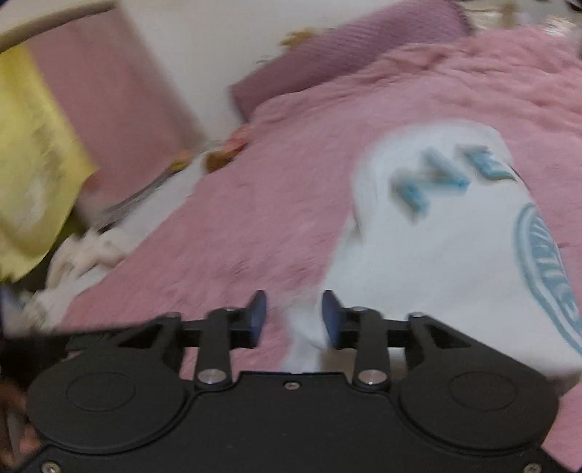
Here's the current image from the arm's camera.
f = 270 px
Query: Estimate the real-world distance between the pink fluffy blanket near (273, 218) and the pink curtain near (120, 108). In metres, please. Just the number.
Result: 1.459
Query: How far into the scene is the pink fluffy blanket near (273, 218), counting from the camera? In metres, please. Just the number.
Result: 0.540
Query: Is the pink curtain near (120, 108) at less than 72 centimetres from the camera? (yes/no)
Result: No.
